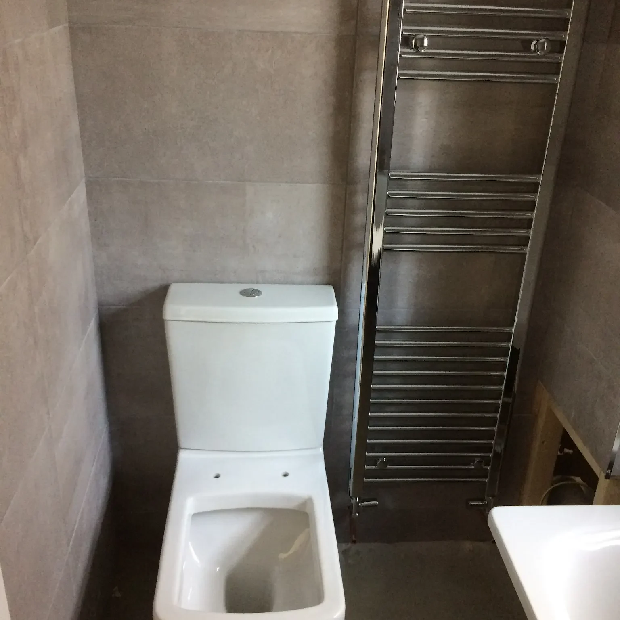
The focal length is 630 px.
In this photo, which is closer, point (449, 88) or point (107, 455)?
point (449, 88)

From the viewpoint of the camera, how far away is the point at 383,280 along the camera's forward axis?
1.77 meters

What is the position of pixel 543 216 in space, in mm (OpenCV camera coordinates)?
(620, -247, 1663)

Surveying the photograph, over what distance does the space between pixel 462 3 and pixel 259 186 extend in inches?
26.0

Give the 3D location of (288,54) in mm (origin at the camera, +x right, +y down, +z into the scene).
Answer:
(-51, -620, 1518)

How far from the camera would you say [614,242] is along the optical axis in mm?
1462

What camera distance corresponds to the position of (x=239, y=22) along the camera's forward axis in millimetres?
1483

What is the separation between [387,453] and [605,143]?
42.2 inches

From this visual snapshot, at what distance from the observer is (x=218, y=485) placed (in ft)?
5.50

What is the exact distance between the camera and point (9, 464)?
1091 millimetres

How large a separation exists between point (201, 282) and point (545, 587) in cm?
111

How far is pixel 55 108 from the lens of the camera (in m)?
1.38

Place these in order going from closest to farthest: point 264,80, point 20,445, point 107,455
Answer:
point 20,445 → point 264,80 → point 107,455

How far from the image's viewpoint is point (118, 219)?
5.46 ft

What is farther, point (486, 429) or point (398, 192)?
point (486, 429)

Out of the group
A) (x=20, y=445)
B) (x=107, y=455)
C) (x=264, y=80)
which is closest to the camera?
(x=20, y=445)

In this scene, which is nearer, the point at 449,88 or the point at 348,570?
the point at 449,88

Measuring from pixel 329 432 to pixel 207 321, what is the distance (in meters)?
0.61

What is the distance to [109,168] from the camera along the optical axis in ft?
5.28

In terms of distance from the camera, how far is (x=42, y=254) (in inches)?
50.8

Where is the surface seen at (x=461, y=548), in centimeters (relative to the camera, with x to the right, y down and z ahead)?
(52, 82, 215)

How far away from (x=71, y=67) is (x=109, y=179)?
277 mm

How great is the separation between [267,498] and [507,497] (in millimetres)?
907
